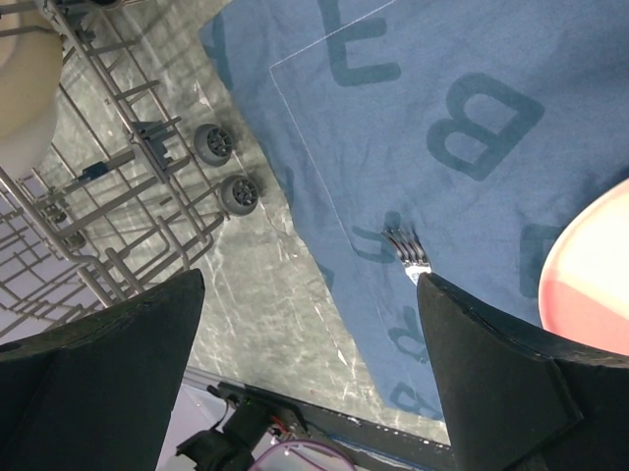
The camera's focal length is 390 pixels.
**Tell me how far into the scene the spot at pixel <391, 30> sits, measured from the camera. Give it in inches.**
8.2 inches

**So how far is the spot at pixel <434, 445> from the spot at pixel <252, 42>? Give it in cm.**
43.9 centimeters

